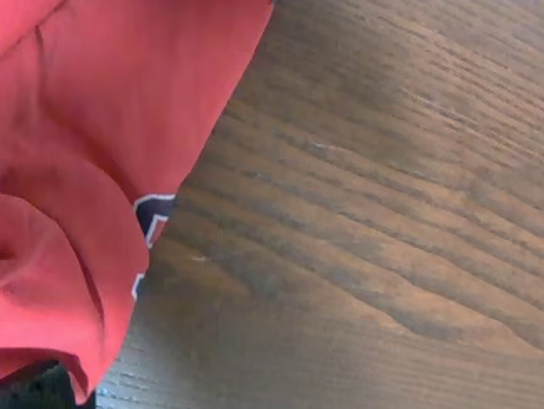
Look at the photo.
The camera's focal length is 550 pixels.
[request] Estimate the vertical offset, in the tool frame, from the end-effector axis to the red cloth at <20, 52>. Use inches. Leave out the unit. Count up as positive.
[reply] 1.6
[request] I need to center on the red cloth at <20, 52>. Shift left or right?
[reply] left
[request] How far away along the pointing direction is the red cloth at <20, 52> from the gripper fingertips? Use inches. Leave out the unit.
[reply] 3.5
